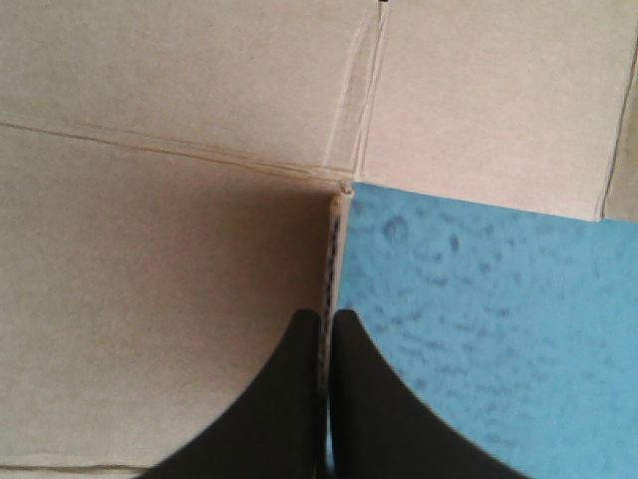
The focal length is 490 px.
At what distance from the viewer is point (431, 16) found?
0.17m

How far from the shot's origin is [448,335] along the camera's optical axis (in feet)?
0.62

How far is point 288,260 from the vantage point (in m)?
0.17

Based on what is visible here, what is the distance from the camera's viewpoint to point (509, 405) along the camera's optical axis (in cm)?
20.2

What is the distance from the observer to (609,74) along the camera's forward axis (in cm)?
19.2

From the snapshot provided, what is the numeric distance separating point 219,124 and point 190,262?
45 mm

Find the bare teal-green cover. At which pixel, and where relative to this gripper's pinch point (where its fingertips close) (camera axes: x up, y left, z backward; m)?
(478, 330), offset (-0.013, -0.061, -0.071)

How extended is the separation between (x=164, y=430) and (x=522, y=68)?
177 mm

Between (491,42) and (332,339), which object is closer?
(332,339)

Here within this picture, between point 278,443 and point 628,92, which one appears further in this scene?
point 628,92

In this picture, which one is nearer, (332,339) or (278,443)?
(278,443)

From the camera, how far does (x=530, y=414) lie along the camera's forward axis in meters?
0.21

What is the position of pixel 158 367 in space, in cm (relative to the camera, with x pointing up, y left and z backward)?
(-4.9, 5.1, -15.9)

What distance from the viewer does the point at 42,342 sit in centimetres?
14.9

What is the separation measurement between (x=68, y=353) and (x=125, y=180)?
0.183 feet

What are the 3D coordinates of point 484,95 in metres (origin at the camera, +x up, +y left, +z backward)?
(0.044, -0.060, -0.179)

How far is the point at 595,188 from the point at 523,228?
35 millimetres

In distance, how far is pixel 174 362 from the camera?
0.525 feet
